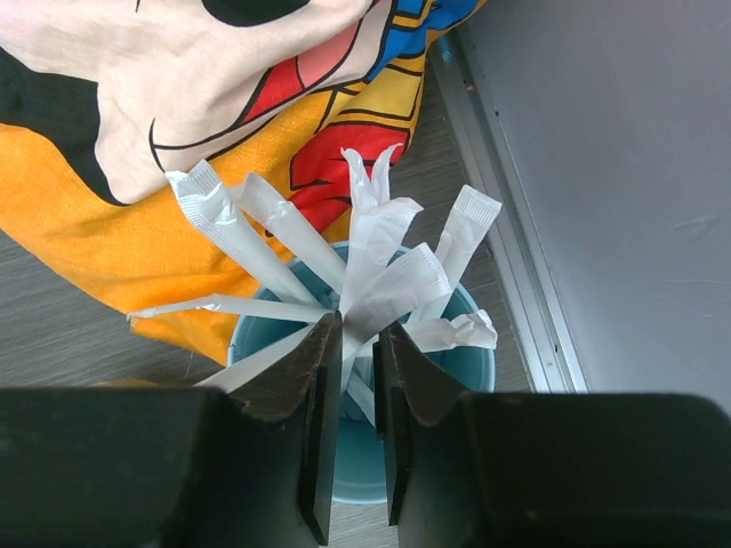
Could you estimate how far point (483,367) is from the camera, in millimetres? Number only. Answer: 180
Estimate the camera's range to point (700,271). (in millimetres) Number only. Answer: 209
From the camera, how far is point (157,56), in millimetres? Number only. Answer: 164
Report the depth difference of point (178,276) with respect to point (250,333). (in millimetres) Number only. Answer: 82
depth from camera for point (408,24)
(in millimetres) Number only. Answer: 195
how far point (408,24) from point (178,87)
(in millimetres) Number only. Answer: 101
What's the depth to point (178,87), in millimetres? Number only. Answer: 167
